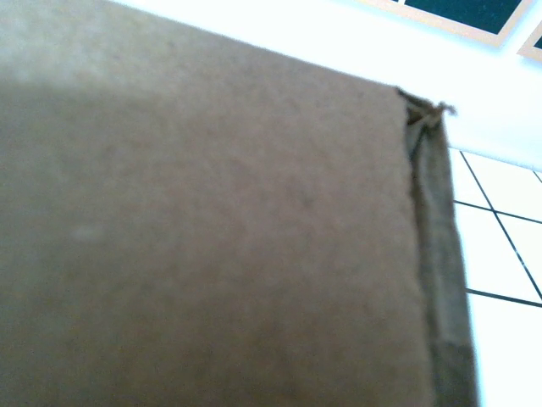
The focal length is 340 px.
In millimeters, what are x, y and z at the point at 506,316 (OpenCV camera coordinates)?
(166, 77, 233)

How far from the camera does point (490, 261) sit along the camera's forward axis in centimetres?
26.9

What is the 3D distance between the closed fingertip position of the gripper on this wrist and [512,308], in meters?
0.231

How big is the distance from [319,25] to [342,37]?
0.027 metres

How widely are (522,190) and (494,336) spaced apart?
0.218 m

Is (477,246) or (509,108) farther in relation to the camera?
(509,108)

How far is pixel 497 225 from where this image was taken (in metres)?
0.306

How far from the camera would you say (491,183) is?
0.355 metres

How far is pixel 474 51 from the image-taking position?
34.9cm

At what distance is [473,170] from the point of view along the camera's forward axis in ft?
1.200

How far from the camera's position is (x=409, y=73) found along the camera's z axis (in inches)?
14.50

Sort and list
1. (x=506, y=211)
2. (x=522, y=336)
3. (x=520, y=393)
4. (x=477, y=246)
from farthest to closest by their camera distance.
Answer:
1. (x=506, y=211)
2. (x=477, y=246)
3. (x=522, y=336)
4. (x=520, y=393)

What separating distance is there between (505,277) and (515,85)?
23.9 cm

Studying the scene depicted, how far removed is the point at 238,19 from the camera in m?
0.339

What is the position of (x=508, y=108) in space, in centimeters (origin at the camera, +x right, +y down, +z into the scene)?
(28.0, -11.6, 39.0)

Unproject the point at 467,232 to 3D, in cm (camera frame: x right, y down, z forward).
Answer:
(17.0, 2.2, 28.7)

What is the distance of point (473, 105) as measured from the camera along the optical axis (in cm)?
39.0

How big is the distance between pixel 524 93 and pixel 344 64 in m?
0.211

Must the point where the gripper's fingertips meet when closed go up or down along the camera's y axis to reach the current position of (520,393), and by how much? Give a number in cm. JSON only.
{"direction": "down", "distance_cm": 7.5}

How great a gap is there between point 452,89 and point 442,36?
0.209ft

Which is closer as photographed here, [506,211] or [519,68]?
[506,211]

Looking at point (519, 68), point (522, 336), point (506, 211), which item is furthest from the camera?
point (519, 68)

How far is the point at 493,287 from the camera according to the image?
250 mm

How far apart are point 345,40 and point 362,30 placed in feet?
0.063

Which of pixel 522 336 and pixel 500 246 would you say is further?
pixel 500 246

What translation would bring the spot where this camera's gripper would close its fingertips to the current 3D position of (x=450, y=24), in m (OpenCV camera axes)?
(0.178, -0.218, 0.240)
